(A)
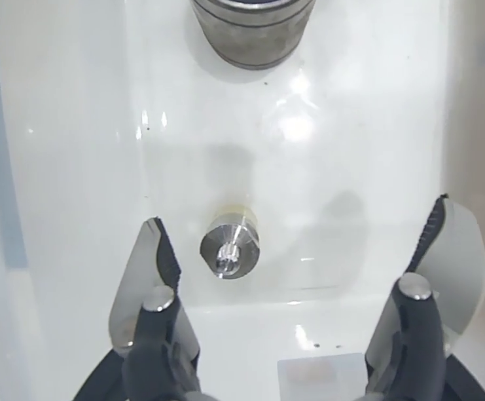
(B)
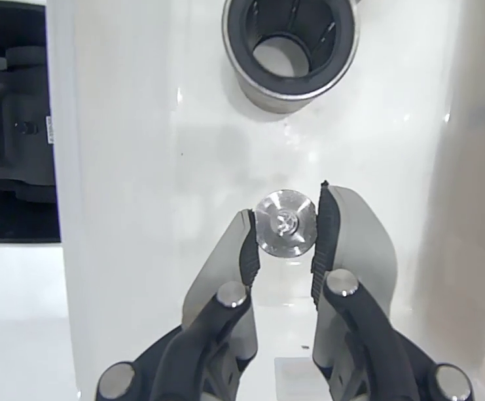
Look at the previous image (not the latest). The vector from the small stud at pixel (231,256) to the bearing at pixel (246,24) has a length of 8.6 centimeters.
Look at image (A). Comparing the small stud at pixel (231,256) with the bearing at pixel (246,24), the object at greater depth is the small stud.
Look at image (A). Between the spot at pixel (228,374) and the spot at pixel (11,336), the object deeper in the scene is the spot at pixel (228,374).
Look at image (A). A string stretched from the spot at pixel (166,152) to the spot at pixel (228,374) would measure 13.6 centimeters.
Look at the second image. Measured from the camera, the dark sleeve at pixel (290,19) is 14.8 centimeters away.
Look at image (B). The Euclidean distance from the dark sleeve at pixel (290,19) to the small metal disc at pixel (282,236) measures 10.3 centimeters.
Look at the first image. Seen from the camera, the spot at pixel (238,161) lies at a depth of 17.1 centimeters.
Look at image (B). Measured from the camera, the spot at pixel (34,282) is 49.7 centimeters away.
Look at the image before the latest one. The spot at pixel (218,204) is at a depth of 17.6 centimeters.
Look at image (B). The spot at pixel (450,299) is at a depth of 17.2 centimeters.
